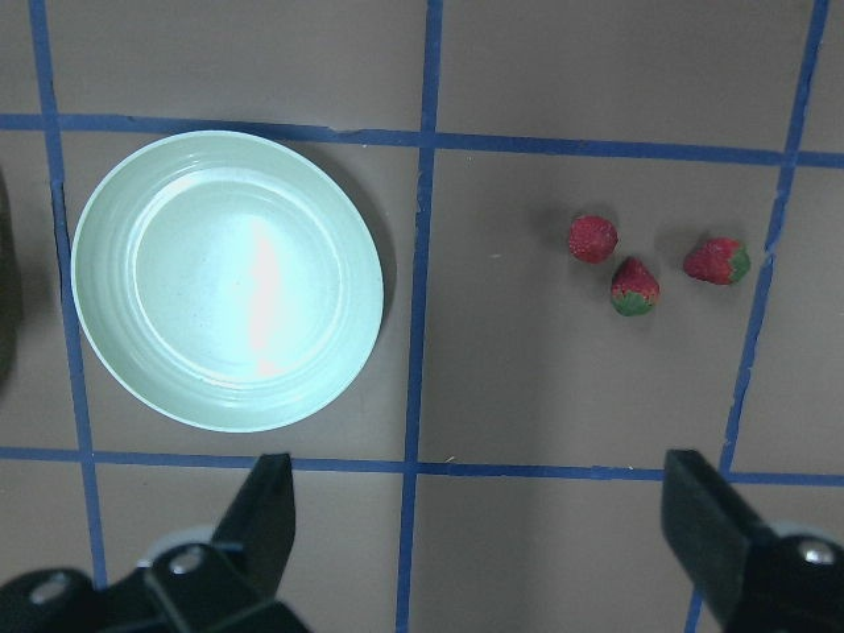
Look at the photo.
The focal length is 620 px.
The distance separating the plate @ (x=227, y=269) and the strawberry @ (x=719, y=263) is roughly 32cm.
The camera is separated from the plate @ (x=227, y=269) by 41cm.
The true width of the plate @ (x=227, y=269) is 19cm.
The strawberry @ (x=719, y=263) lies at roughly 39cm from the camera.
